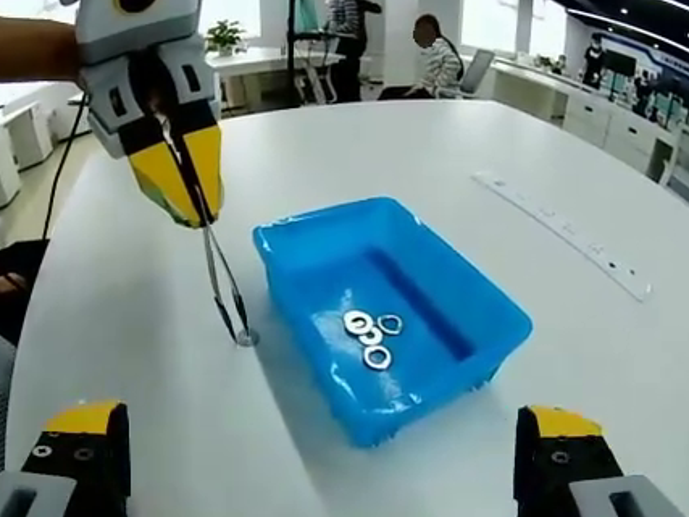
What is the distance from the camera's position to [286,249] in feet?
0.860

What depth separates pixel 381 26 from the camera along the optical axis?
3.700 meters

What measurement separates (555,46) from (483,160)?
263.85 inches

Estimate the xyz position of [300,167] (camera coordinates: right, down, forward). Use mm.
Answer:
(-60, -128, 463)

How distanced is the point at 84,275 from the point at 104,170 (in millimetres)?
318

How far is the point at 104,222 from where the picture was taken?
345 mm

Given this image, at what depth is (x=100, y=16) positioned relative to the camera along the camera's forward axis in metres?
0.114

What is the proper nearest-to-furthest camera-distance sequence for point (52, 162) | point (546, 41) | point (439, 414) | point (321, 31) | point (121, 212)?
point (439, 414) → point (121, 212) → point (321, 31) → point (52, 162) → point (546, 41)

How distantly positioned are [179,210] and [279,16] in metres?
4.549

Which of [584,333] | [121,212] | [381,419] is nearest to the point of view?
[381,419]

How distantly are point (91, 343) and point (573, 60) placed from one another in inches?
280.79

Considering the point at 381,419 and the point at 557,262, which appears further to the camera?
the point at 557,262

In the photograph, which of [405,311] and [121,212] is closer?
[405,311]

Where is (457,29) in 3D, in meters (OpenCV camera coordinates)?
(1.534, -3.001, 3.591)

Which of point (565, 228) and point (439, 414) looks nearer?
point (439, 414)

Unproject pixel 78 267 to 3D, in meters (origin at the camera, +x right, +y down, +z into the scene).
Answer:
(-0.277, 0.009, 0.277)

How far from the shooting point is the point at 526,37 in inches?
172.05

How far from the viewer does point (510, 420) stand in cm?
18.0

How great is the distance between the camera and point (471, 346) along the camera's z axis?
0.722 ft

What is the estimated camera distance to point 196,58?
168mm

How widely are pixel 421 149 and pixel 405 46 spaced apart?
3941mm

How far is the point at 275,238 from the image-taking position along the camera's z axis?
0.827 ft
